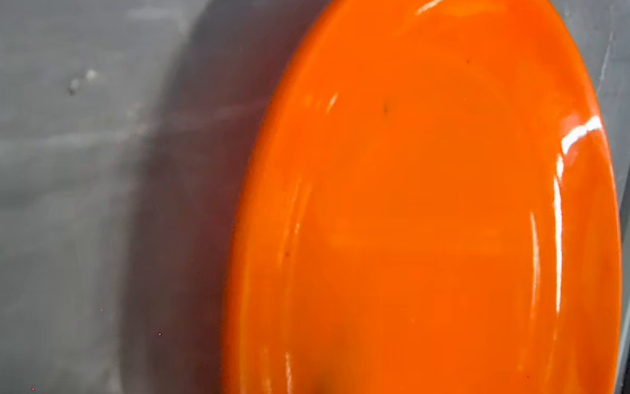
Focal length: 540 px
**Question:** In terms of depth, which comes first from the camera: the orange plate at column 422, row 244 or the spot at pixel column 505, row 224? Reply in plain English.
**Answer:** The orange plate at column 422, row 244, it seems.

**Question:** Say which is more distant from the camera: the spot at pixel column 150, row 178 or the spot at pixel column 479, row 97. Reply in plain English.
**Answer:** The spot at pixel column 479, row 97 is further.

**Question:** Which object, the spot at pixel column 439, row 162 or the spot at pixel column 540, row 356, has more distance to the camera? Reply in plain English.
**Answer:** The farther one is the spot at pixel column 540, row 356.

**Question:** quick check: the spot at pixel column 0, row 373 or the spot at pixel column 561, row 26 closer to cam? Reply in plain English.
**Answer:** the spot at pixel column 0, row 373

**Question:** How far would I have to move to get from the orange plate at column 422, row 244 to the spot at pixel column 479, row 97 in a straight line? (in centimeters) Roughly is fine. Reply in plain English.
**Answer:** Close to 4 centimeters.

